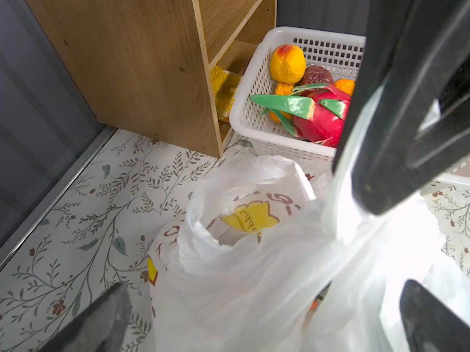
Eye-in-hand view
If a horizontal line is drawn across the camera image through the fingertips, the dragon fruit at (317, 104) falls above it.
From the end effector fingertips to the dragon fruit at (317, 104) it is 348 mm.
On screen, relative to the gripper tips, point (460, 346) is lower.
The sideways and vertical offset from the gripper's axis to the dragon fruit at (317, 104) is 89 mm to the right and 52 mm down.
